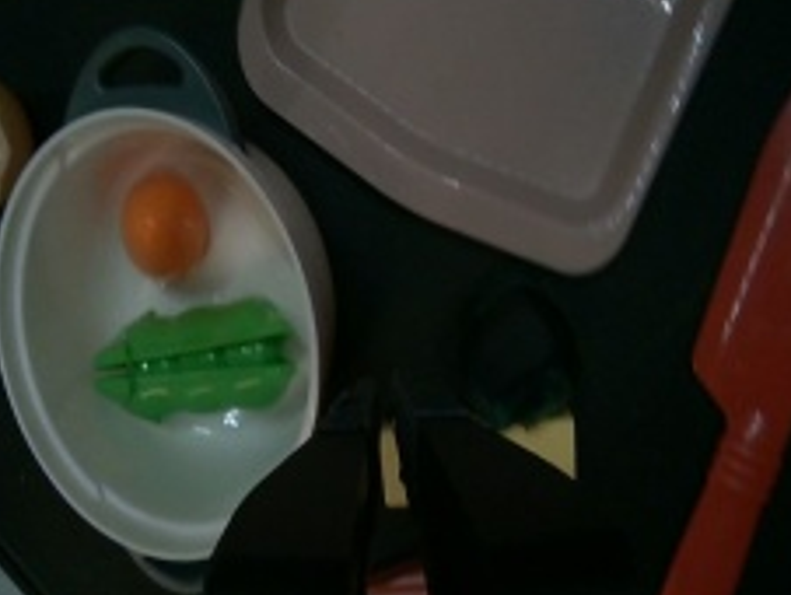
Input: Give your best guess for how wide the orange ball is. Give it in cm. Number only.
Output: 3.2
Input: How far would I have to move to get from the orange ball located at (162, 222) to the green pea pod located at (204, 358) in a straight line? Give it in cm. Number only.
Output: 4.3
